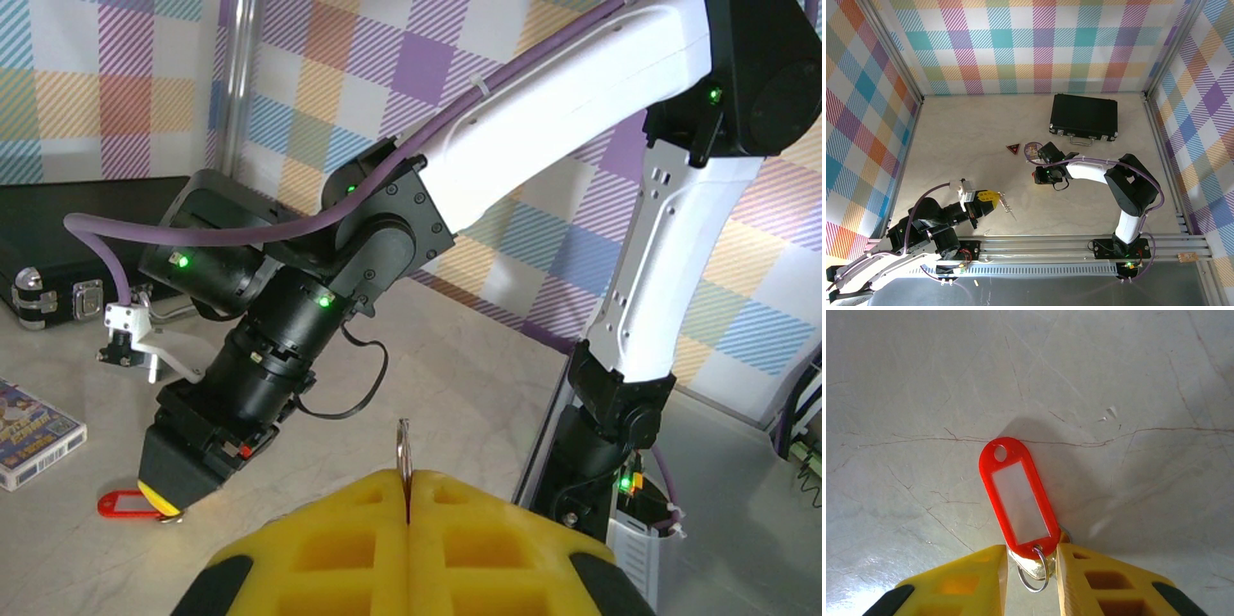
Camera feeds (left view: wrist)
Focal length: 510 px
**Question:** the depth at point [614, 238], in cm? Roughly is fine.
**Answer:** 75

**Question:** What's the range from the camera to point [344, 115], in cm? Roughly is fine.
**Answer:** 87

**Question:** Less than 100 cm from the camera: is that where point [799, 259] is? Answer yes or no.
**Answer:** Yes.

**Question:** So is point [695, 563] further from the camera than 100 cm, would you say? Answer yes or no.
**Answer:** No.

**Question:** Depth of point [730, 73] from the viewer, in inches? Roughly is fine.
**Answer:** 11

